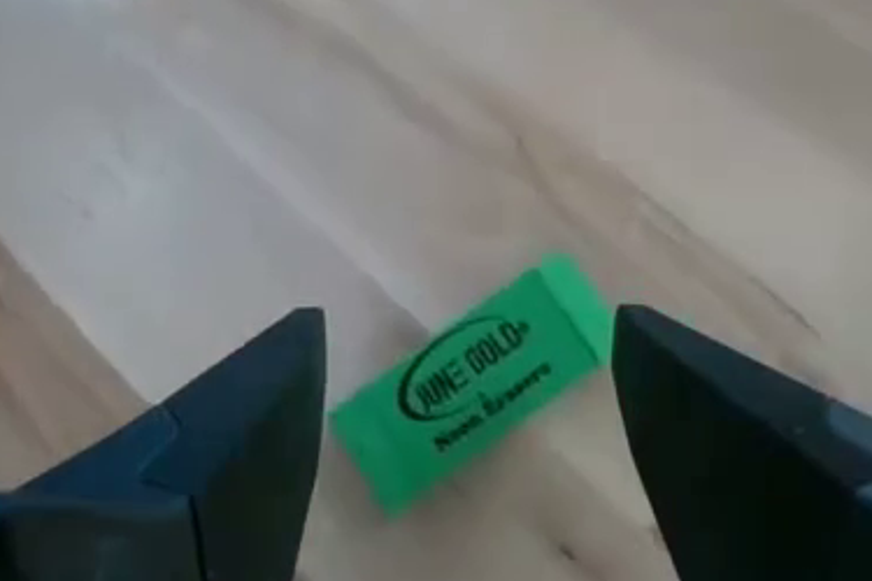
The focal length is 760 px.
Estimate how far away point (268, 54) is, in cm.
15.1
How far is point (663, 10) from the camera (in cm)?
14.4
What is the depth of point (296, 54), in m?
0.150
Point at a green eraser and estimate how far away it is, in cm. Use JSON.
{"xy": [442, 405], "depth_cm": 12.7}
